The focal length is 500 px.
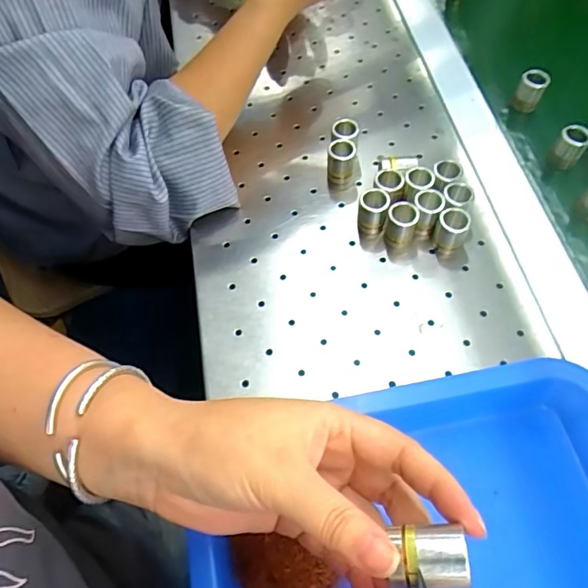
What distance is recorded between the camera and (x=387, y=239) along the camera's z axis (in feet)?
1.260

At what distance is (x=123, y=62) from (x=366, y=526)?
337mm

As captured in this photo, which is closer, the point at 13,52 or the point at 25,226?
the point at 13,52

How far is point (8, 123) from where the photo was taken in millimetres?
349

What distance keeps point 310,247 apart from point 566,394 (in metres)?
0.202

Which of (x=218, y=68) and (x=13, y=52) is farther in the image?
(x=218, y=68)

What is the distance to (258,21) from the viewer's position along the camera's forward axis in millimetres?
378

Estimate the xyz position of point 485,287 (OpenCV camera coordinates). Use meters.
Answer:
(0.142, -0.005, 0.369)

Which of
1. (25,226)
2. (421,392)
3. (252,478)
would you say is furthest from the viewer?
(25,226)

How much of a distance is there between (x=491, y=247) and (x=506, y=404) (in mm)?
129

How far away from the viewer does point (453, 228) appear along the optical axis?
1.194 ft

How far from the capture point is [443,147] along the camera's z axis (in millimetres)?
444

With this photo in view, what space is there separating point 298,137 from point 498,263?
0.681 feet

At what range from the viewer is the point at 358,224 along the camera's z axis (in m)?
0.392

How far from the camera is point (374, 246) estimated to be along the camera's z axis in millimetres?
411

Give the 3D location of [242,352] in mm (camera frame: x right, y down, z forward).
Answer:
(-37, 42, 355)

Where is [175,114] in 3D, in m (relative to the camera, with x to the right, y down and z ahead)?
(-0.086, -0.130, 0.360)

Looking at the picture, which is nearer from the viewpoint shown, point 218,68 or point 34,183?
point 218,68

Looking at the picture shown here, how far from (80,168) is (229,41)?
0.477 ft

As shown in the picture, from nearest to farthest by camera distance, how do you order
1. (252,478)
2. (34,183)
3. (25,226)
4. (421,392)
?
(252,478), (421,392), (34,183), (25,226)

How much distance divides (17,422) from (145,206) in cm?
18.4

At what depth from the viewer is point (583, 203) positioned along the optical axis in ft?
1.295

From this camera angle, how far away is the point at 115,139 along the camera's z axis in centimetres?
35.0
